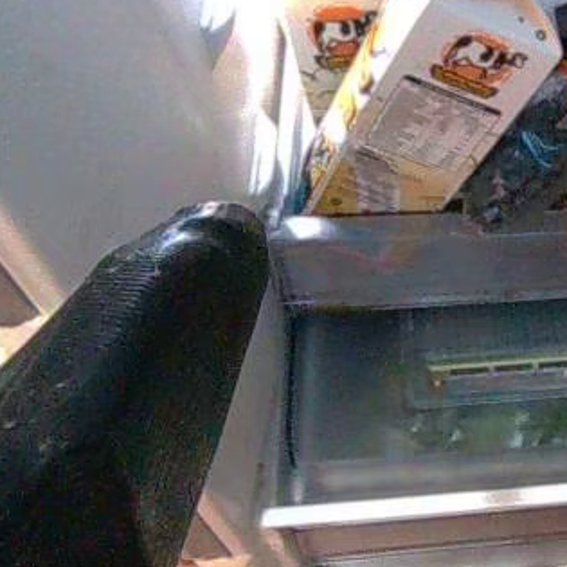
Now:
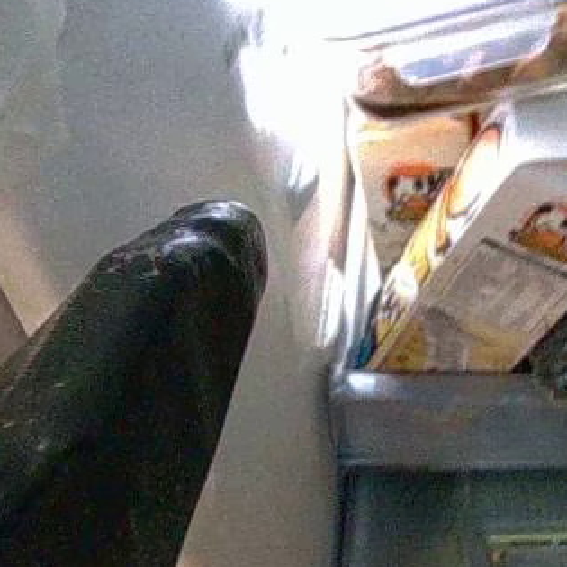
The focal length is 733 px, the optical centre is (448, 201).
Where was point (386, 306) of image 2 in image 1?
[318, 152]
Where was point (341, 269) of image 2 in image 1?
[274, 121]
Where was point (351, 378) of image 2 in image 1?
[289, 224]
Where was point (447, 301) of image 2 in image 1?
[374, 141]
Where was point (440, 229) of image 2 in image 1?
[364, 69]
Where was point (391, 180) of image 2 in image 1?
[317, 25]
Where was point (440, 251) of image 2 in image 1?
[364, 90]
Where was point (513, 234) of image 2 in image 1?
[435, 70]
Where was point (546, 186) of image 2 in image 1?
[463, 18]
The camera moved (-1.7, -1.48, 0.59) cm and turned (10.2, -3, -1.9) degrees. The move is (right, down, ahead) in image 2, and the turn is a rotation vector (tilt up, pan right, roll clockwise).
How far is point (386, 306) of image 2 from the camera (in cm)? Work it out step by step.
Same point in image 1: (318, 152)
Lens distortion: small
Without the rotation = (318, 152) rotated by (-10.2, 3, 1.9) degrees = (356, 279)
Shift in x = 356 − 386 = -30 px
Pixels from centre = 356 − 448 = -92 px
Depth = (focal length × move right − pixels from centre × move ahead) ÷ shift = (733 × (-1.7) − (-92) × 0.59) ÷ (-30) = (-1246.1 − (-54.28)) ÷ (-30) = -1191.82 ÷ (-30) = 39.7 cm
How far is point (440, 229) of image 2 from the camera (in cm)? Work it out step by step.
Same point in image 1: (364, 69)
Lens distortion: small
Without the rotation = (364, 69) rotated by (-10.2, 3, 1.9) degrees = (406, 199)
Shift in x = 406 − 440 = -34 px
Pixels from centre = 406 − 448 = -42 px
Depth = (focal length × move right − pixels from centre × move ahead) ÷ shift = (733 × (-1.7) − (-42) × 0.59) ÷ (-34) = (-1246.1 − (-24.78)) ÷ (-34) = -1221.32 ÷ (-34) = 35.9 cm
